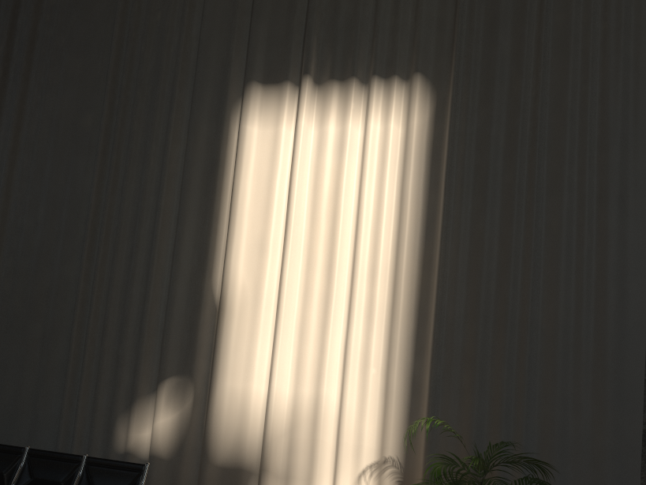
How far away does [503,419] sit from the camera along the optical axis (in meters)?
5.47

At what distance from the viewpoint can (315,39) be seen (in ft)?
22.2

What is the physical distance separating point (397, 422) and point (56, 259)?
12.7ft

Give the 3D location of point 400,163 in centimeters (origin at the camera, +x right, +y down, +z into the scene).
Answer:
(68, -69, 634)

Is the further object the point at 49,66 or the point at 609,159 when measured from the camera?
the point at 49,66

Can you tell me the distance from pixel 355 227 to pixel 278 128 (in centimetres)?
123

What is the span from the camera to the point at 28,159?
24.5 feet

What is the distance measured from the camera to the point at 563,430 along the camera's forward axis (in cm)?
537

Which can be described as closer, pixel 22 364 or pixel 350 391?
pixel 350 391

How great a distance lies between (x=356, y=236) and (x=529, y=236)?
56.9 inches

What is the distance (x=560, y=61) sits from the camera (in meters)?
6.15

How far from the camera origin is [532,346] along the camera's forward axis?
5576 millimetres

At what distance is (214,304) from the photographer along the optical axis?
6.49 metres

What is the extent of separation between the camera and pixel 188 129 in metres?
7.06

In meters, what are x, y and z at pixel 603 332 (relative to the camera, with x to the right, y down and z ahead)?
(2.19, 0.71, 5.46)

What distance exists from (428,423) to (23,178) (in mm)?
5072

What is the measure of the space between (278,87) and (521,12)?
7.30 ft

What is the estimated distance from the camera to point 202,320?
6401 mm

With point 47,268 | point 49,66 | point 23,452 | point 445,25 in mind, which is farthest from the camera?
point 49,66

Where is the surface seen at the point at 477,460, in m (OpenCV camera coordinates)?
(0.99, 1.39, 4.35)

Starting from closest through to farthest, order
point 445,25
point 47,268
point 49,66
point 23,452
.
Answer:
1. point 23,452
2. point 445,25
3. point 47,268
4. point 49,66

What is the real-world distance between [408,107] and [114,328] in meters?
3.46

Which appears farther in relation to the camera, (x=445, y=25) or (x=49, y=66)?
(x=49, y=66)
